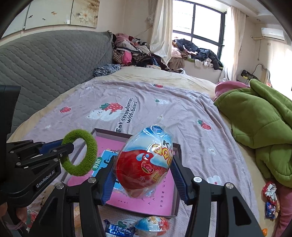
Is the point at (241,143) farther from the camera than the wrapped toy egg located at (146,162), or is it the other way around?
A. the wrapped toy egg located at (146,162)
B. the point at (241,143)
B
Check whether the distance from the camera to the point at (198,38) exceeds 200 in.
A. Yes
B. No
B
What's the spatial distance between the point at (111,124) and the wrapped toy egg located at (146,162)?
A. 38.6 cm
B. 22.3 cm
A
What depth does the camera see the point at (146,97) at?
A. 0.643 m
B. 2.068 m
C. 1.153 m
A
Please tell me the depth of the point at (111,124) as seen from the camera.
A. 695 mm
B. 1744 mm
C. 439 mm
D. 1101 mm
C
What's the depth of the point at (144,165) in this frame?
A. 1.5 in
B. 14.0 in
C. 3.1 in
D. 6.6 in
C
